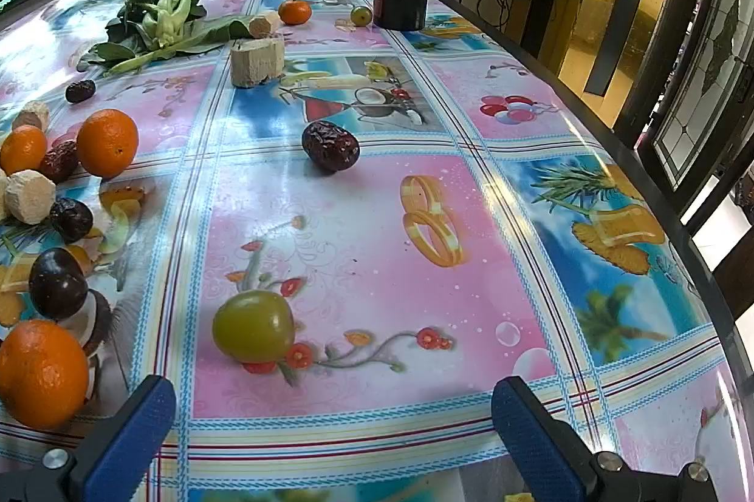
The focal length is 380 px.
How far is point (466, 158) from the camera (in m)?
0.18
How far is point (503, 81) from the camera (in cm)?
23.2
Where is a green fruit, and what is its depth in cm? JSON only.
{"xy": [253, 329], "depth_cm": 10.3}
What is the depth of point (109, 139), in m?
0.15
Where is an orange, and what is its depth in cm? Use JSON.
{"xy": [109, 134], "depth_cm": 14.5}
